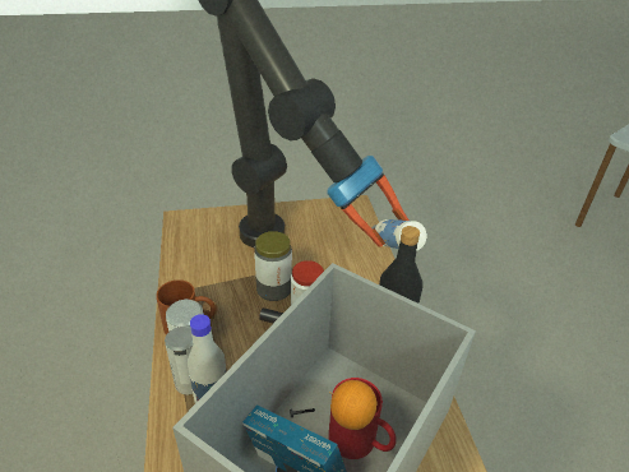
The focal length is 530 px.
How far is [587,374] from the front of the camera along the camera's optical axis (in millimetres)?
1836

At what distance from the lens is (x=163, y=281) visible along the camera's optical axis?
118.2cm

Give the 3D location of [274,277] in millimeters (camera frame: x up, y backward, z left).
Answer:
(-86, -1093, 82)

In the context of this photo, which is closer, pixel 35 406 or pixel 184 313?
pixel 184 313

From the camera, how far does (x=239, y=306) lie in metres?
1.130

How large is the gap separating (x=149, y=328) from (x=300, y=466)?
4.186 feet

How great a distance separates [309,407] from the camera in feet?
3.113

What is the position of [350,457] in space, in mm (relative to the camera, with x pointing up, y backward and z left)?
(-363, -874, -58)

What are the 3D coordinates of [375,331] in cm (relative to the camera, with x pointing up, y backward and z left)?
(-16.8, -93.9, -10.8)

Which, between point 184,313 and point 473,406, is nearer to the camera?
point 184,313

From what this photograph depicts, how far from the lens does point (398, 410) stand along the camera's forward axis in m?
0.951

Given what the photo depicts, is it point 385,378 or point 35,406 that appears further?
point 35,406

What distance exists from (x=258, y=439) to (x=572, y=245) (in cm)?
198.3

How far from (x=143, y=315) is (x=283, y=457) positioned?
4.282 ft

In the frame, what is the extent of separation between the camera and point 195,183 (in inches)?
104.26

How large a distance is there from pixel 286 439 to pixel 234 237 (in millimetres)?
618

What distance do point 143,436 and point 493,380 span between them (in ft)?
3.757

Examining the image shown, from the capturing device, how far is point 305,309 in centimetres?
87.7

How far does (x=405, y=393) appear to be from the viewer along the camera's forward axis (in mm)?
977

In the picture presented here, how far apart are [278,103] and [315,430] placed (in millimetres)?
573

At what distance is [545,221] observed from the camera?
8.174 ft
